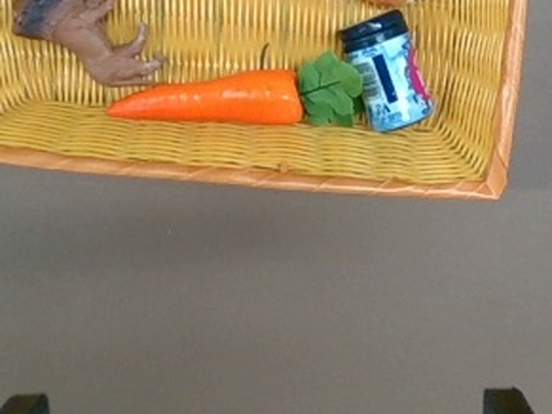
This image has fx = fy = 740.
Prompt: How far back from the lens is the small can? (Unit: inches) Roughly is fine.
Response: 20 inches.

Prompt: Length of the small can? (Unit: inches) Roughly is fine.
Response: 3 inches.

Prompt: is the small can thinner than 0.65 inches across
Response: No.

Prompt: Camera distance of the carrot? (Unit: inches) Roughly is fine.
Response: 21 inches.

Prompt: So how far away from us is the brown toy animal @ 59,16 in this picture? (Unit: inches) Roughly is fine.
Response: 20 inches.

